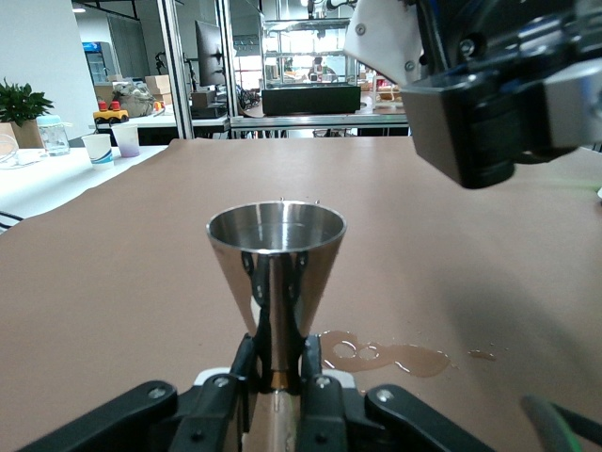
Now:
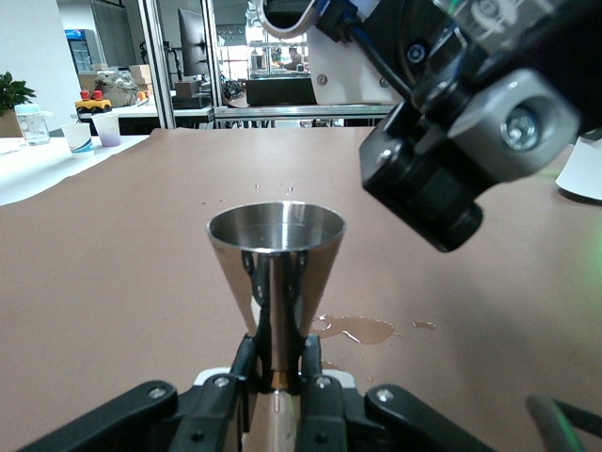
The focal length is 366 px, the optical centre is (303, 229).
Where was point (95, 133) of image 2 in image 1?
[114, 143]
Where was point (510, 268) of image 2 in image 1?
[565, 290]
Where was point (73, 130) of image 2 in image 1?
[94, 141]
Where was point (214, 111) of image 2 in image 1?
[230, 121]
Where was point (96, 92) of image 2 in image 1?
[113, 103]
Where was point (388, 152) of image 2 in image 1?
moved
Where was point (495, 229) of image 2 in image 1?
[540, 245]
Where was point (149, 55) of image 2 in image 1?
[168, 63]
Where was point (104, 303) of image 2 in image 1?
[134, 326]
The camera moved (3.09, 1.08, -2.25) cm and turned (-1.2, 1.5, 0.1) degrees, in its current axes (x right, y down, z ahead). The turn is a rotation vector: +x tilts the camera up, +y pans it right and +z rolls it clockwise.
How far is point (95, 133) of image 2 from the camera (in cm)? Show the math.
Match in image 1: (114, 143)
Lens distortion: small
With the camera's turn undone = (114, 143) rotated by (1.2, -1.5, -0.1) degrees = (101, 134)
Parallax in x = 101 - 95 = 6 px, too small to triangulate
Estimated depth: about 121.3 cm
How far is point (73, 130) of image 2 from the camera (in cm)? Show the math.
Match in image 1: (94, 141)
Lens distortion: small
With the camera's turn undone = (94, 141) rotated by (1.2, -1.5, -0.1) degrees = (80, 132)
Parallax in x = 80 - 73 = 7 px, too small to triangulate
Estimated depth: about 94.4 cm
